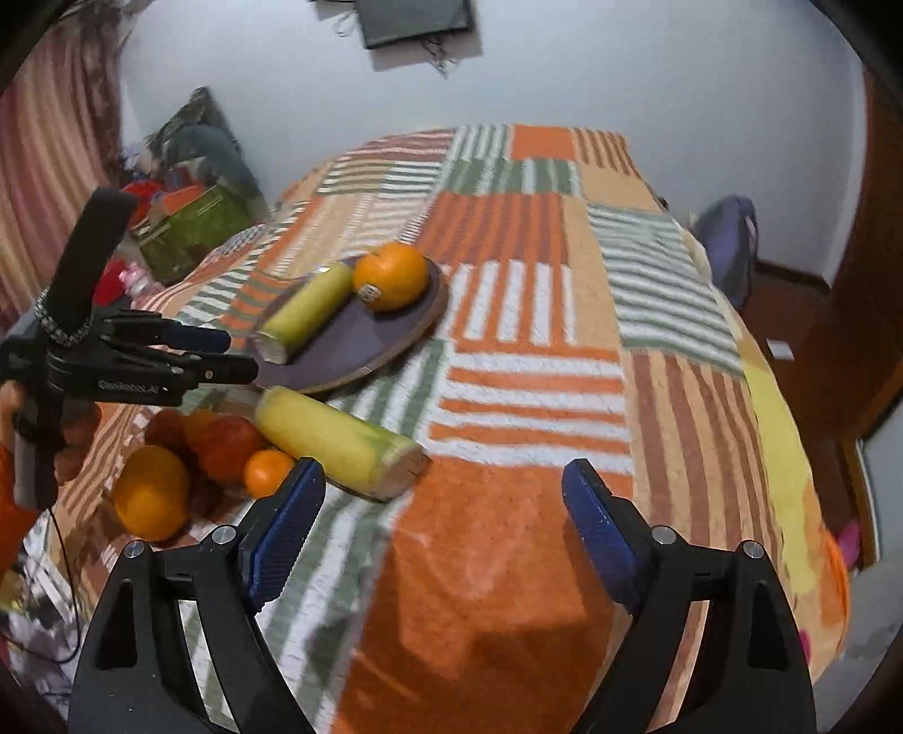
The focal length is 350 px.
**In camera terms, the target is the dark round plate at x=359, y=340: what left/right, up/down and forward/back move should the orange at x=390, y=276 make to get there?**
Left by 2.7cm / down by 4.8cm / forward by 1.6cm.

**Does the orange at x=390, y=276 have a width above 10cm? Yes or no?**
No.

